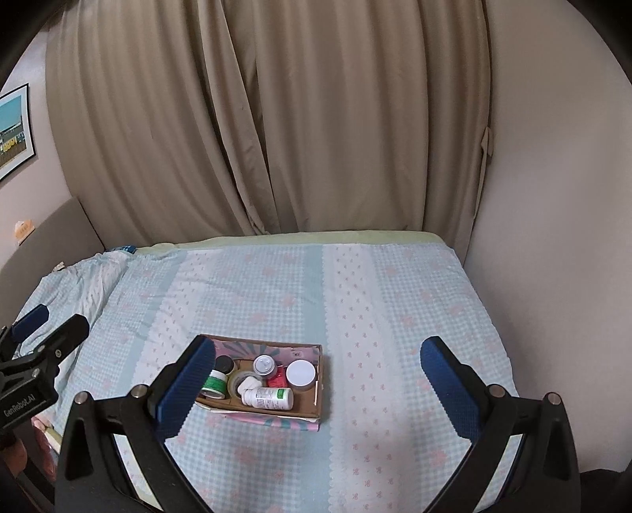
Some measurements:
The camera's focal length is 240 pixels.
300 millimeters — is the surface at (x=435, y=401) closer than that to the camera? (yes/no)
no

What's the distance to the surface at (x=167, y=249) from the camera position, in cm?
Approximately 100.0 centimeters.

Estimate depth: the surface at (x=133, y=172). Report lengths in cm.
Roughly 82.4 centimeters from the viewpoint.

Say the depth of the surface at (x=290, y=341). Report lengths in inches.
Roughly 24.4 inches from the viewpoint.

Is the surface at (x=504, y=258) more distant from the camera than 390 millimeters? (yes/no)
yes

